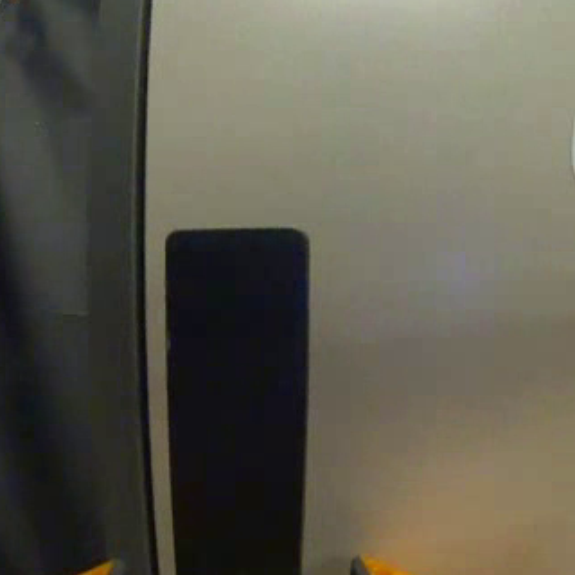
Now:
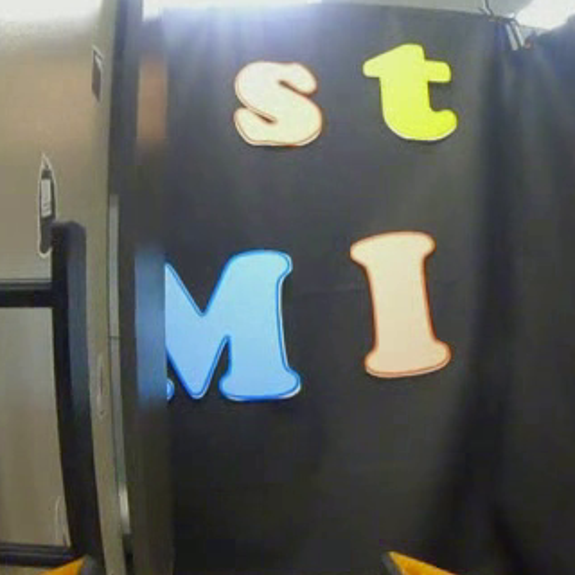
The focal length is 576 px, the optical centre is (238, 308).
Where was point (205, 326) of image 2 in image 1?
hidden
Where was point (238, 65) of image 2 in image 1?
hidden
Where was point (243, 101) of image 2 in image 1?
hidden
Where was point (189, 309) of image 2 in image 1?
hidden
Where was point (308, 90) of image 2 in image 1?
out of view
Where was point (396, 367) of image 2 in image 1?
out of view
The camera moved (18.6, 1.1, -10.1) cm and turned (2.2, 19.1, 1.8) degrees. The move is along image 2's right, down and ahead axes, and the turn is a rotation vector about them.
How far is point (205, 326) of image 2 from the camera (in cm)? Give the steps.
Match in image 1: hidden, so can't triangulate
Depth ≈ 96.1 cm
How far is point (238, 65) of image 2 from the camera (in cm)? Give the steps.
Match in image 1: hidden, so can't triangulate
Depth ≈ 109.5 cm
